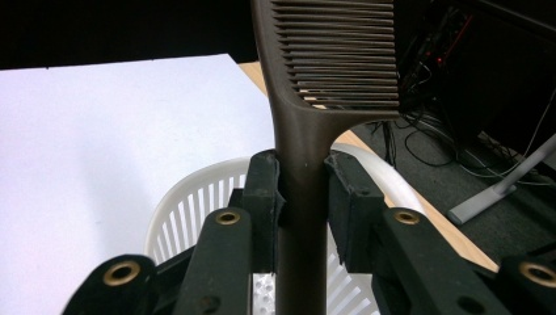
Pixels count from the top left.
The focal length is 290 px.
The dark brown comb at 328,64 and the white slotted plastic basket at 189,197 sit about 0.116 metres from each other.
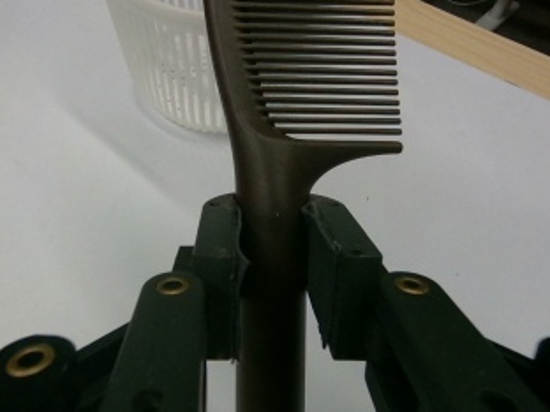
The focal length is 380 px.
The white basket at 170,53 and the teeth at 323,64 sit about 0.152 metres from each other.
